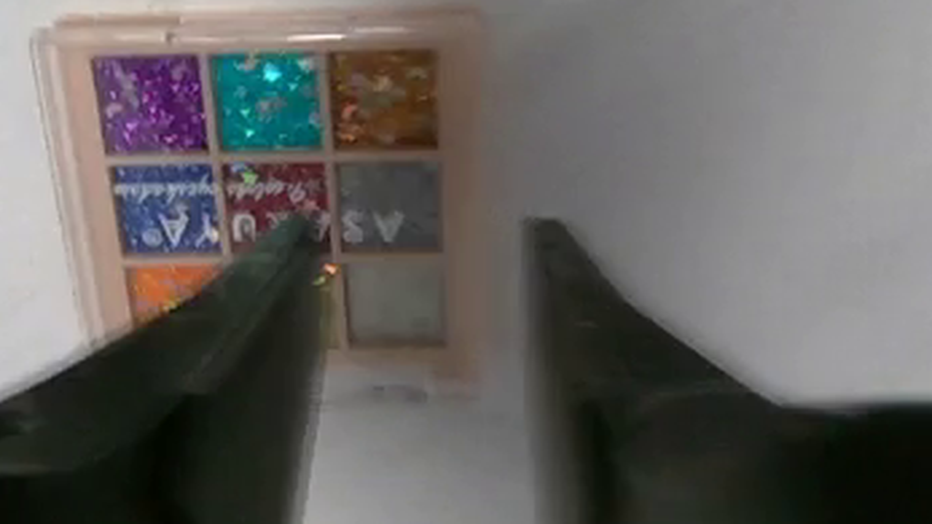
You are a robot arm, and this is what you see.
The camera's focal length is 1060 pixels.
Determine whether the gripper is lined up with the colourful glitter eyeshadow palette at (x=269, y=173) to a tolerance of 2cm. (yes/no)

no

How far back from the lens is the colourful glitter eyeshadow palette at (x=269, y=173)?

18.2cm

